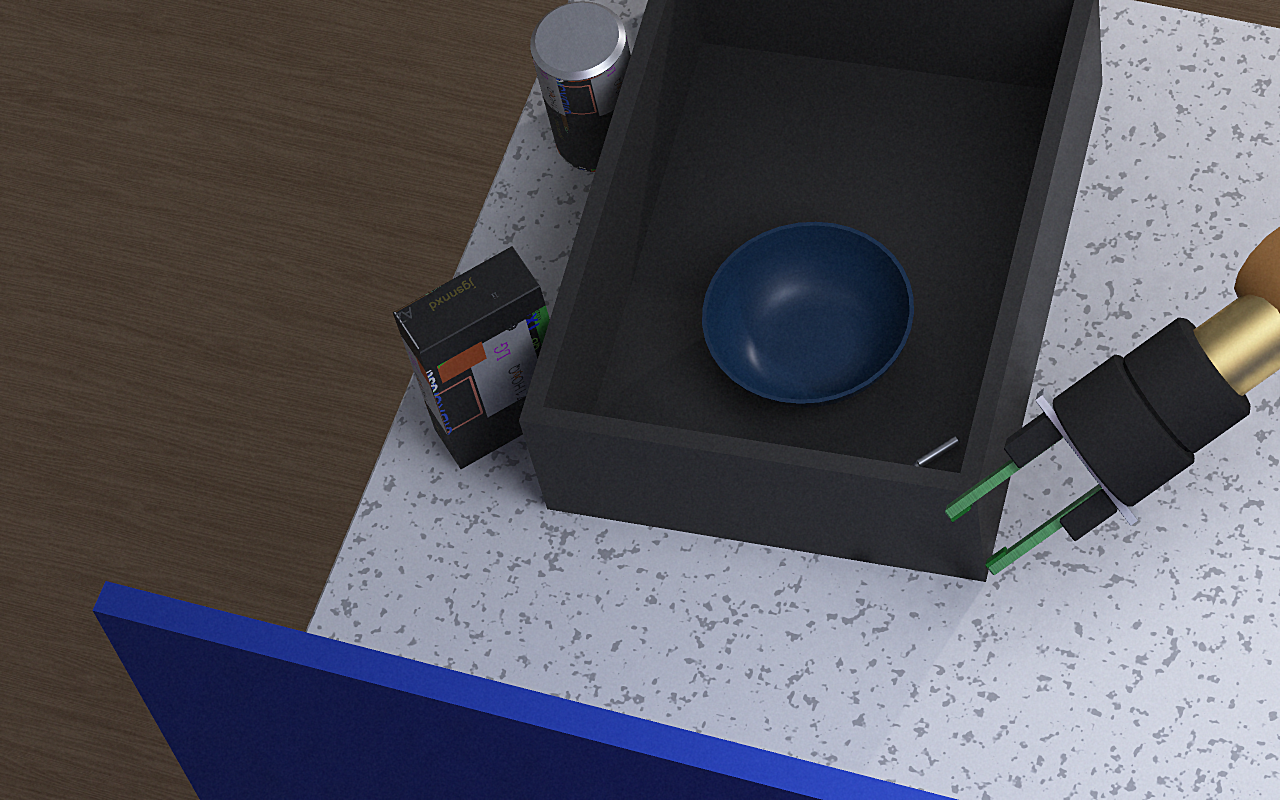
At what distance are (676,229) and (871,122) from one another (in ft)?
0.521

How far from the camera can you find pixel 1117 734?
93.13 inches

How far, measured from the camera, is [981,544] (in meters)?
2.387

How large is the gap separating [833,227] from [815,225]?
0.041ft

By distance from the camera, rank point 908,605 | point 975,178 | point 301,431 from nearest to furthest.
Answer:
point 908,605 < point 975,178 < point 301,431

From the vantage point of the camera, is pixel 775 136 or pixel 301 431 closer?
pixel 775 136

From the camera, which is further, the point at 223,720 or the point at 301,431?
the point at 301,431

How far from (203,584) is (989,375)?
4.065 feet

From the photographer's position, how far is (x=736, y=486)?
7.884ft

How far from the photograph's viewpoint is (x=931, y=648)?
2.413 meters

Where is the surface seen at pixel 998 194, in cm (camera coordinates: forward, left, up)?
(257.8, -24.8, 14.2)

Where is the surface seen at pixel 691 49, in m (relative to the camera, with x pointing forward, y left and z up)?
(2.644, -0.037, 0.249)

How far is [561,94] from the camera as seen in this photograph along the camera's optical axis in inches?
100.45

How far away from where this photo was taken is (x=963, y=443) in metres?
2.482

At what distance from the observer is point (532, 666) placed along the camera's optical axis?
244.4 cm

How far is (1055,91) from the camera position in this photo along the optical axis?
247.3 centimetres

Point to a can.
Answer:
(580, 76)

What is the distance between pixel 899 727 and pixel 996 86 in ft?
1.633
